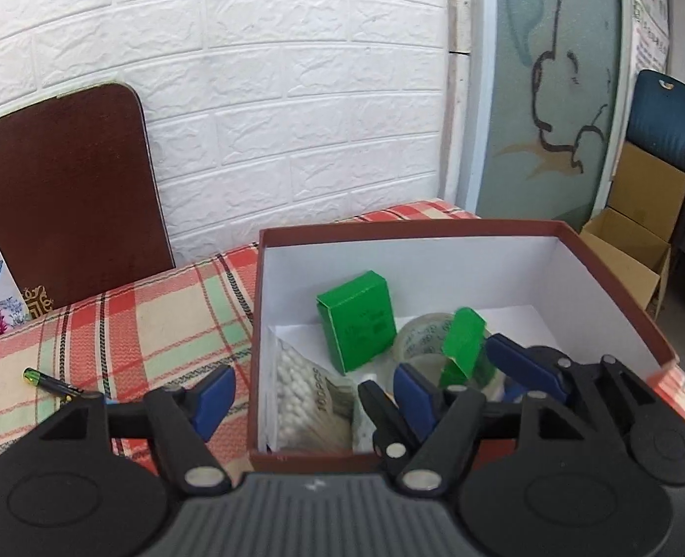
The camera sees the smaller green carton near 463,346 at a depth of 24 cm.
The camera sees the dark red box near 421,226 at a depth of 30 cm.
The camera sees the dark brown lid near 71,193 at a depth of 31 cm.
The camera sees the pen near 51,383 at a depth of 25 cm.
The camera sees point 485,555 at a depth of 4 cm.
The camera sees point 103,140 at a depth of 31 cm.
